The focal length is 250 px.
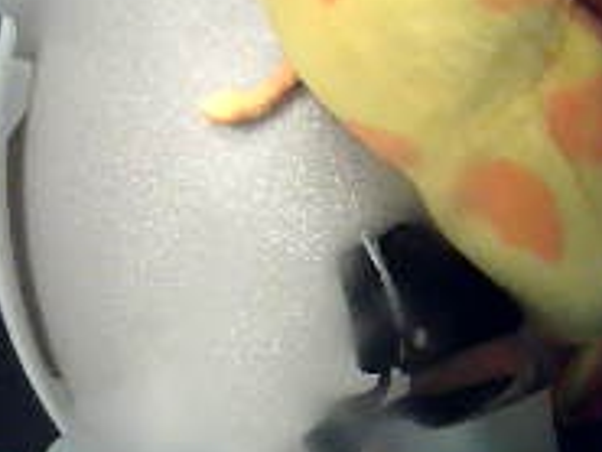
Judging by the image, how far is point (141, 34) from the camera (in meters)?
0.067

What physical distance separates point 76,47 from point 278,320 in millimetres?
152

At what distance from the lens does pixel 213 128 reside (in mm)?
75

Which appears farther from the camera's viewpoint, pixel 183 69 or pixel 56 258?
pixel 56 258

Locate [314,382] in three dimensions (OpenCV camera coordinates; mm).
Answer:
(6, 61, 90)

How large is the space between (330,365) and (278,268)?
42 millimetres

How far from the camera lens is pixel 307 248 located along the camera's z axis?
80 millimetres

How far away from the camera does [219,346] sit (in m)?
0.093

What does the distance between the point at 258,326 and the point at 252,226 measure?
0.037 metres

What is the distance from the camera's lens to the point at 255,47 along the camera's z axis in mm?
66

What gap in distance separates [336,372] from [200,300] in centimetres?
5.7

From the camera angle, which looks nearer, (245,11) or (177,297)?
(245,11)

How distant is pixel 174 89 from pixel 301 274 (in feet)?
0.251

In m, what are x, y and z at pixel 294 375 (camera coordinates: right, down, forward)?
(-0.001, 0.058, 0.091)

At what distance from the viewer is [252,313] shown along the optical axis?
87 mm

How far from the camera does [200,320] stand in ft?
0.300

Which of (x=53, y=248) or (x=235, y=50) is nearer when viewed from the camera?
(x=235, y=50)

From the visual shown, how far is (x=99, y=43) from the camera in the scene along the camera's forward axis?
69 mm

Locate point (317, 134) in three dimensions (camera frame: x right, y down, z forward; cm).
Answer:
(0.5, -2.8, 7.3)

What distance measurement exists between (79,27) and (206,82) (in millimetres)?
89

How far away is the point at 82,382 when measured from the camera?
0.124m
